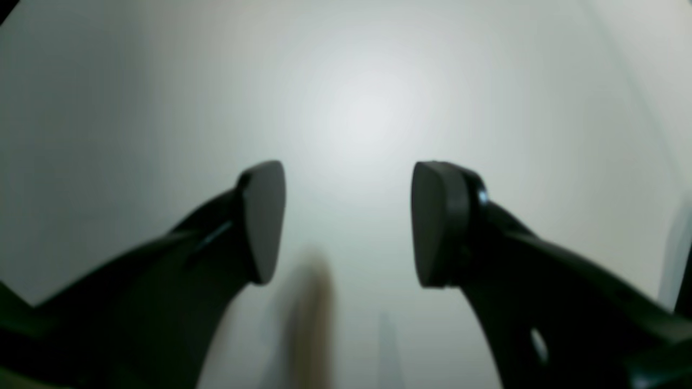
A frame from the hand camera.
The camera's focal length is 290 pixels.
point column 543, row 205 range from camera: 0.23m
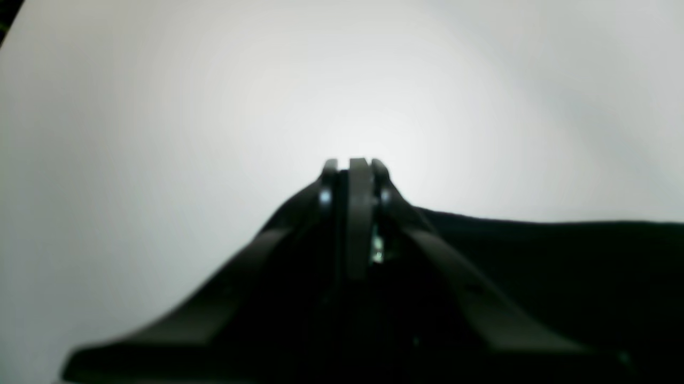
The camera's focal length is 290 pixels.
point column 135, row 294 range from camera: 0.17m
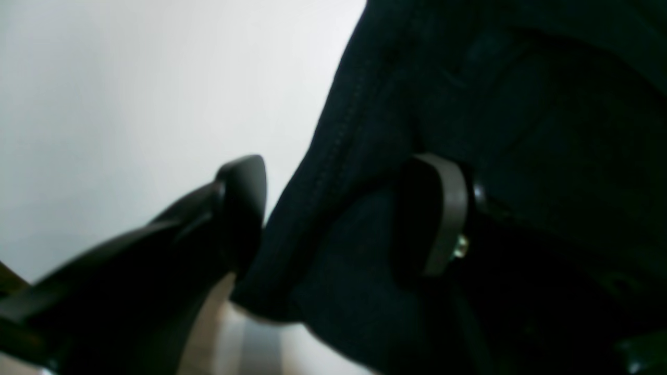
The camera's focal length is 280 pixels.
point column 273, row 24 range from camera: 0.13m
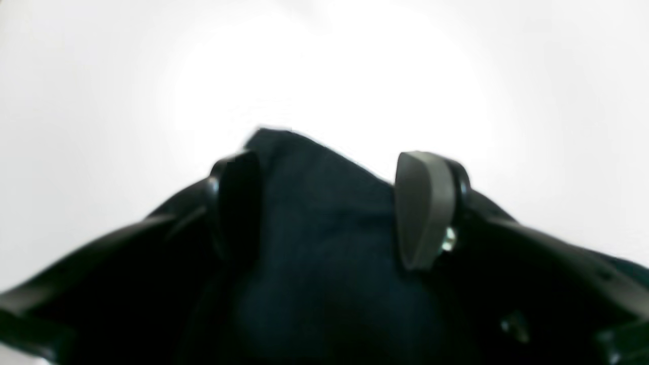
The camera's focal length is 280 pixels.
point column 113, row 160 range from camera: 0.19m
